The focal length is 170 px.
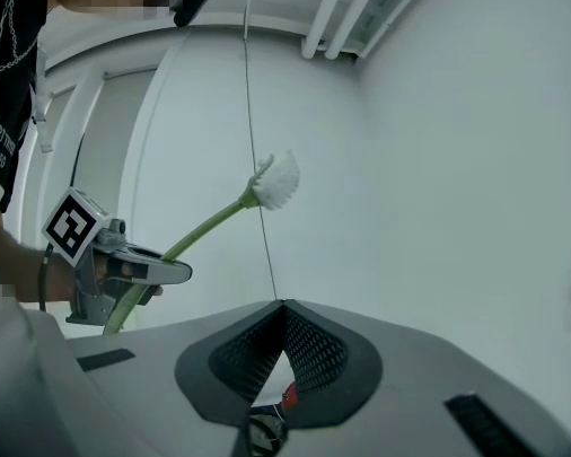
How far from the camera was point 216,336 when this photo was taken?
0.066 m

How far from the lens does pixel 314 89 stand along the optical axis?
2.991 feet

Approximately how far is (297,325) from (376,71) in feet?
5.346

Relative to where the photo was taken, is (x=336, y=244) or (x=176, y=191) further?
(x=336, y=244)

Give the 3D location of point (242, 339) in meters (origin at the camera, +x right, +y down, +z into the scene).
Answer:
(-0.020, 0.052, 0.072)

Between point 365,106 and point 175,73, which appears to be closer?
point 175,73

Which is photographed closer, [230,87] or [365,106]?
[230,87]

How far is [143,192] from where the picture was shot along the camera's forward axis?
0.730m

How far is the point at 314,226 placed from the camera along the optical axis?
0.902 m

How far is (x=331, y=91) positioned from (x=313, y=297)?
1315 millimetres

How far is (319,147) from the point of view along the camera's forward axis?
91.2 cm

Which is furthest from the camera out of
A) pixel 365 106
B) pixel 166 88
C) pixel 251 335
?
pixel 365 106

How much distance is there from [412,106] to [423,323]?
1.168 meters

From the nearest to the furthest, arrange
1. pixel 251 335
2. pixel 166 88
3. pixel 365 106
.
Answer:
pixel 251 335 < pixel 166 88 < pixel 365 106

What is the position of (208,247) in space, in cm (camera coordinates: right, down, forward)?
(-37.6, 9.7, 79.5)

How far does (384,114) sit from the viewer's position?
35.67 inches

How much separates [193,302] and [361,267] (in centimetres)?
94.0

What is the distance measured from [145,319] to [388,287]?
1.397 m

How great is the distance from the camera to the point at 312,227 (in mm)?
899

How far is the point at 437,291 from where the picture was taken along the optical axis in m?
0.617

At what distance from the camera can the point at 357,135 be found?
963mm

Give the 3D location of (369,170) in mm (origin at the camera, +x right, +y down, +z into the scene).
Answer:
(534, -359, 975)

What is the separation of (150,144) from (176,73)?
1.758 ft
